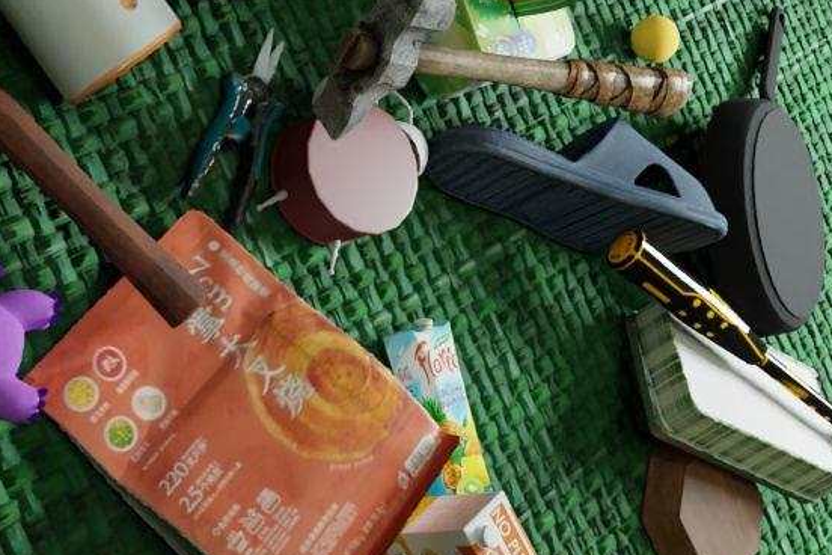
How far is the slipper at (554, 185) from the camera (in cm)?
104.1
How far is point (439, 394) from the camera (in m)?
0.914
